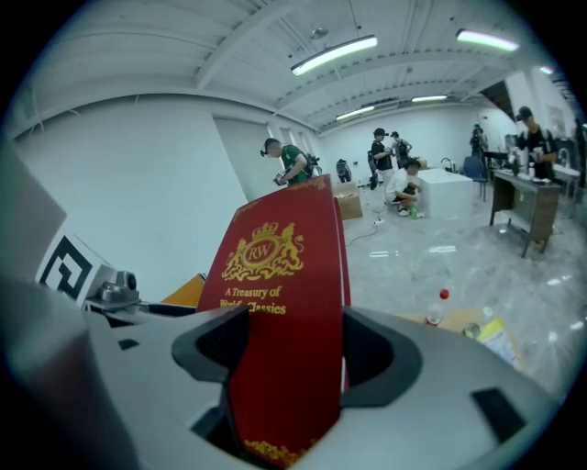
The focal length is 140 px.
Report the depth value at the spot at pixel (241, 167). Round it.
2.0 m
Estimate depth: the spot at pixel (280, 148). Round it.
1.6 m
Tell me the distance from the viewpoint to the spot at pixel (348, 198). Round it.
2.6 m
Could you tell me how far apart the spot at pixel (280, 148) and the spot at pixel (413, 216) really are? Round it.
2.4 m
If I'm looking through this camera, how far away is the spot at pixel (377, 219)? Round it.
2.3 m
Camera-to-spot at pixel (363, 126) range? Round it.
3.7 m
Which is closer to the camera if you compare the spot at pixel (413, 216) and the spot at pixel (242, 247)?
the spot at pixel (242, 247)
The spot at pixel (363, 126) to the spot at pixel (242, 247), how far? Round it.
5.7 m
